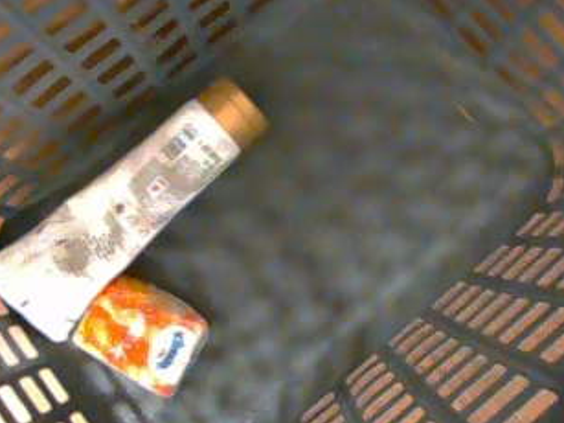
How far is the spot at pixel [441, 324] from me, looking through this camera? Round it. 0.36 metres
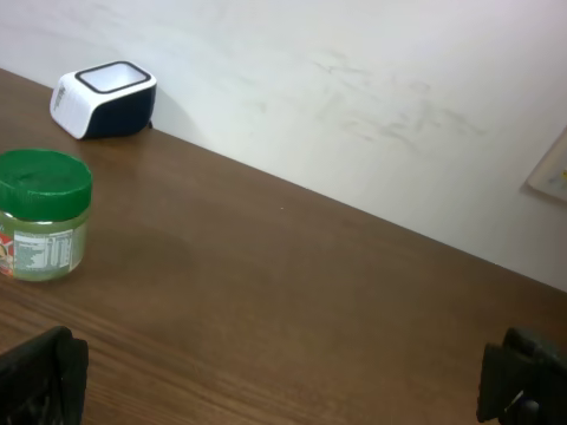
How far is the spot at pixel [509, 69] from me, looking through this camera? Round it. 0.54 metres
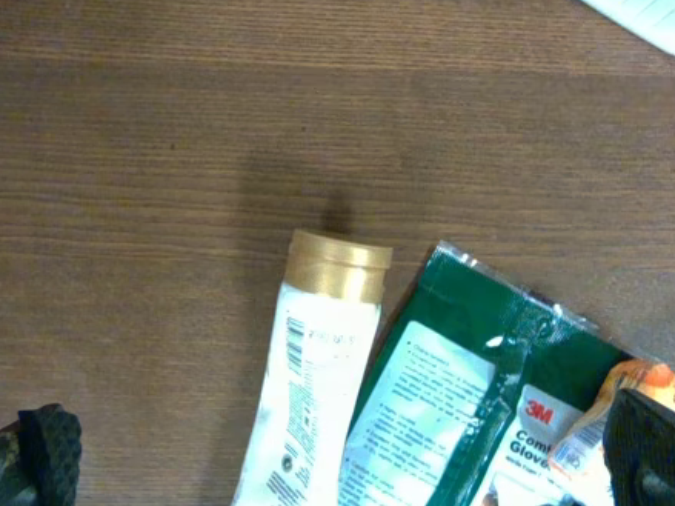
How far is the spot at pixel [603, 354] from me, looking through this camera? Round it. 0.27 metres
